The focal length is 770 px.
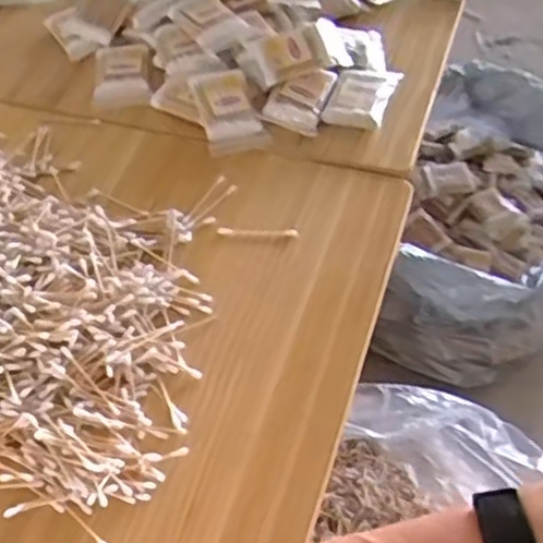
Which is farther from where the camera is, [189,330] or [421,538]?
[189,330]

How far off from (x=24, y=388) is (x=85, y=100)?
1.430 ft

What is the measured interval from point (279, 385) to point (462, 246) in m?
0.72

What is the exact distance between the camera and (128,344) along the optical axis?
0.65m

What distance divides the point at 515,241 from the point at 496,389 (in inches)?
9.86

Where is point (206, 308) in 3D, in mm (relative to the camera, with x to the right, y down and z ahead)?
(-61, 35, 704)

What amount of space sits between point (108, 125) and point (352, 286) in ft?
1.14

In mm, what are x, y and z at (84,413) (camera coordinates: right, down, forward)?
(-152, 116, 603)

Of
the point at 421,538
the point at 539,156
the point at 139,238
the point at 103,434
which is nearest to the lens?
the point at 421,538

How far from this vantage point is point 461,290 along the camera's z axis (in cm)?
117.0

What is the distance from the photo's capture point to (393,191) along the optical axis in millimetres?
800

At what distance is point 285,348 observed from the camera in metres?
0.68

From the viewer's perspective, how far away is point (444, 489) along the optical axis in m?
1.01

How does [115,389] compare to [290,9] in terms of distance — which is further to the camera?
[290,9]

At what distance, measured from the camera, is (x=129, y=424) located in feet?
1.98

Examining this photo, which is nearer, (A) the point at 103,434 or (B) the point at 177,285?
(A) the point at 103,434

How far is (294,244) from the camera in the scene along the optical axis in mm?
758

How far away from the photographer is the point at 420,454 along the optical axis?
1.03 m

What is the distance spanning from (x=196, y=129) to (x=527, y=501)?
58.1 centimetres

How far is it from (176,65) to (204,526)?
0.54 metres

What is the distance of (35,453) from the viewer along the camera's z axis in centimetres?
58.6

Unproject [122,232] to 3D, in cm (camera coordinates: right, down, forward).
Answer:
(-14.6, -3.7, 74.3)

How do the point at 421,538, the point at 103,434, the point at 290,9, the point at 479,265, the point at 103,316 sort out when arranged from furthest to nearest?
the point at 479,265
the point at 290,9
the point at 103,316
the point at 103,434
the point at 421,538
